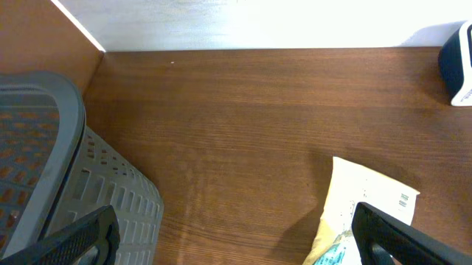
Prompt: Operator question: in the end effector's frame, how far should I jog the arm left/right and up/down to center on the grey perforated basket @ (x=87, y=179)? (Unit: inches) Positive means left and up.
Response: [5.5, -2.5]

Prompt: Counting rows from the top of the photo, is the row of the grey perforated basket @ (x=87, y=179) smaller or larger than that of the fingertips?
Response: smaller

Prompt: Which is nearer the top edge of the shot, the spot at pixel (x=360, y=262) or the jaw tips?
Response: the jaw tips

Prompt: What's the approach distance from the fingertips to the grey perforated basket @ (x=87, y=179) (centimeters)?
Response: 10.9

